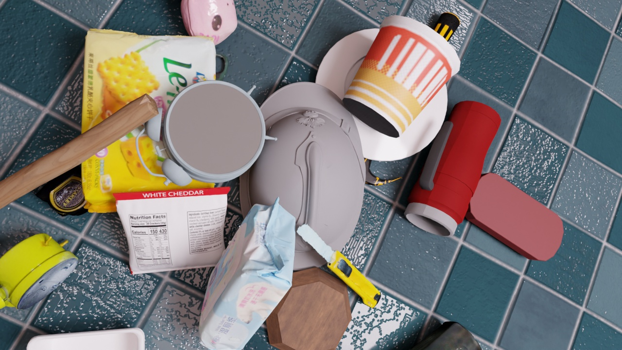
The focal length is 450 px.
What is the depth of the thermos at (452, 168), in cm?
67.2
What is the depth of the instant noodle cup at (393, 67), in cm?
61.2
